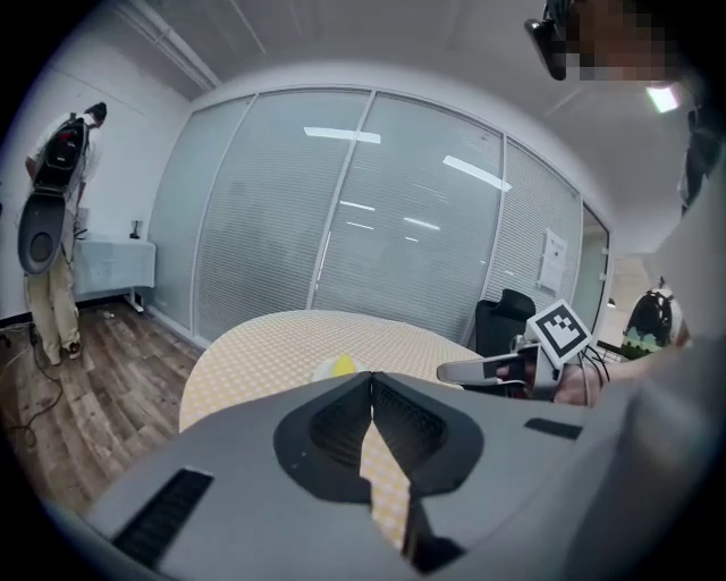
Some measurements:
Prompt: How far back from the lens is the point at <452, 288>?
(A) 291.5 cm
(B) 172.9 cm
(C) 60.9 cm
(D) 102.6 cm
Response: D

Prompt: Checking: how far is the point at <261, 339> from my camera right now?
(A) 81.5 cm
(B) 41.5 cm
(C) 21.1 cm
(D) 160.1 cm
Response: B

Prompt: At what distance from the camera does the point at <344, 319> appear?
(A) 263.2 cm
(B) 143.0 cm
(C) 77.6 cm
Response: C

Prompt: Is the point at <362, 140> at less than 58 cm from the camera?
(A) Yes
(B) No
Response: B

